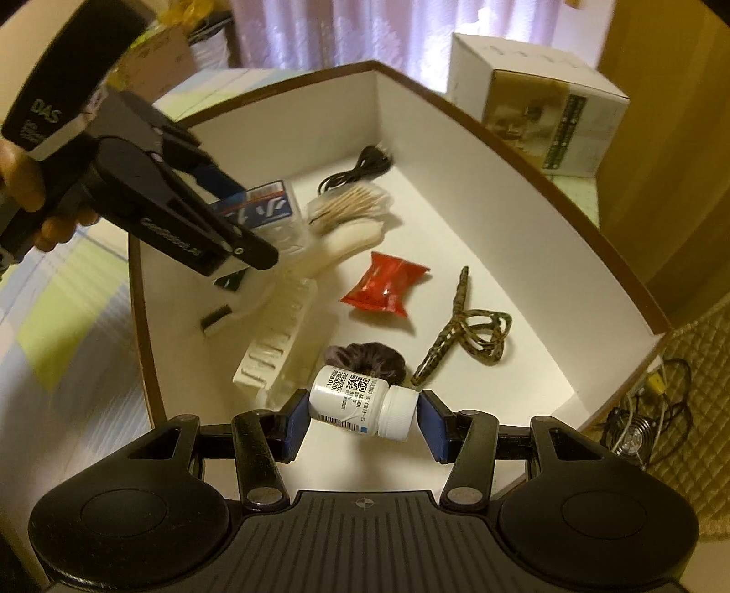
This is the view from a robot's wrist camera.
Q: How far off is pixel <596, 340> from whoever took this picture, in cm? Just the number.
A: 19.2
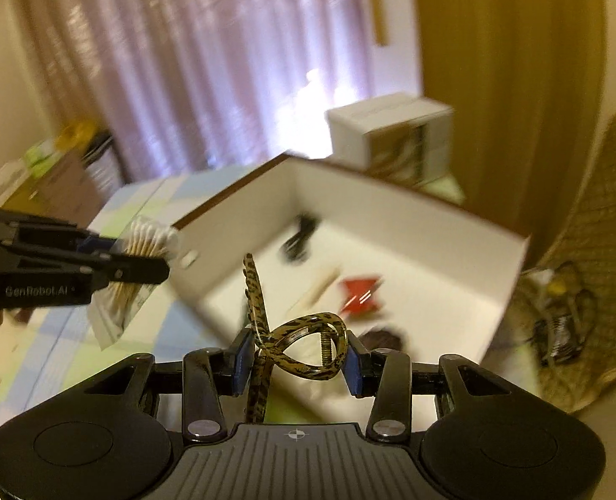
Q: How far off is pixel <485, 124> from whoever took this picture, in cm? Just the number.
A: 57.3
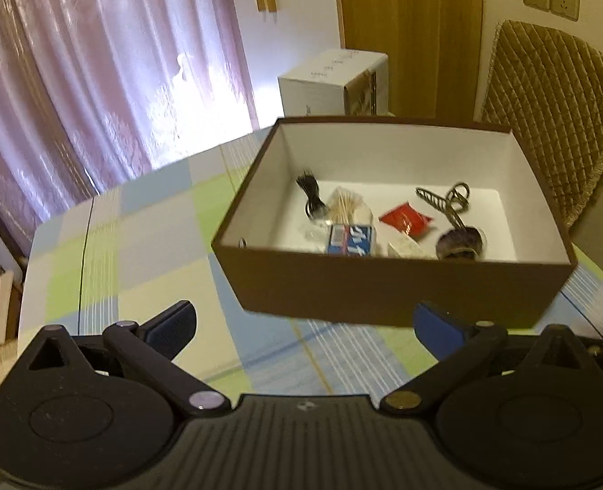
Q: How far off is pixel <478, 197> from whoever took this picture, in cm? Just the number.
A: 46.1
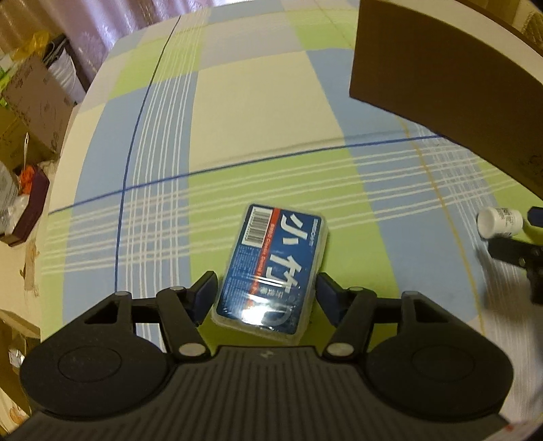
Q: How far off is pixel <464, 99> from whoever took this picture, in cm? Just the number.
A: 16.1
